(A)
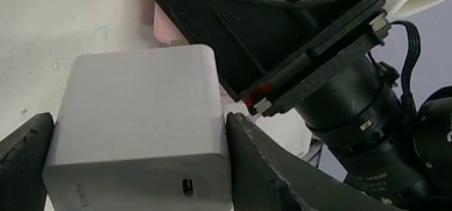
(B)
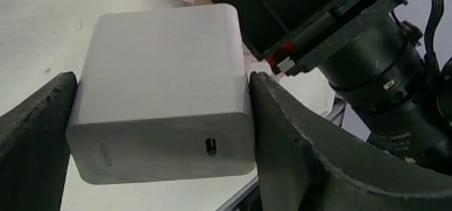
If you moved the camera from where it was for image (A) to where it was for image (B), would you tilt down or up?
Down
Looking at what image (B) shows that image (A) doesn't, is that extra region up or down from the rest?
Down
